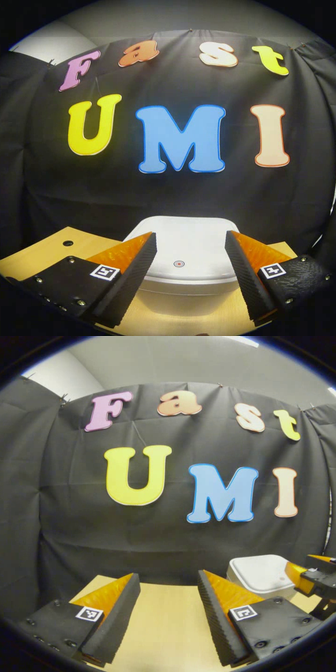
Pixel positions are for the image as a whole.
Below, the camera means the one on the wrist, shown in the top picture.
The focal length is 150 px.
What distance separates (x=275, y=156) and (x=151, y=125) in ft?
1.647

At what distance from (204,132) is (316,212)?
0.674 metres

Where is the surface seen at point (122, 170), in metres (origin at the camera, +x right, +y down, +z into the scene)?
(-0.183, 0.012, 0.575)

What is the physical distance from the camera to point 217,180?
0.522m

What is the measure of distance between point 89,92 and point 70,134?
9.46 inches

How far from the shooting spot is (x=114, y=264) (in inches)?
3.13

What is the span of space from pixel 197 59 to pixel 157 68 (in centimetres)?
18.4

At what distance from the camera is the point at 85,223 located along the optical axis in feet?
2.064

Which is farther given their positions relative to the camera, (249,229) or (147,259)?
(249,229)

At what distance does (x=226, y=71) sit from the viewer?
47.6cm

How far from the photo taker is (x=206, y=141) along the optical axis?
51.3cm

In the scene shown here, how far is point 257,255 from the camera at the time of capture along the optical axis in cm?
7.9

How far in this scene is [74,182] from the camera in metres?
0.608

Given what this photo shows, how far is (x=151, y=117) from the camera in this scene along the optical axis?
535 millimetres

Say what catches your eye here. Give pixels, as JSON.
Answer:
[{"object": "table", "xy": [36, 254]}]

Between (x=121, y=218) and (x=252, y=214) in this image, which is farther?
(x=121, y=218)

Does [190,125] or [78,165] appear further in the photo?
[78,165]

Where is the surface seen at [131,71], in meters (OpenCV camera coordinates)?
(-0.193, -0.498, 0.536)
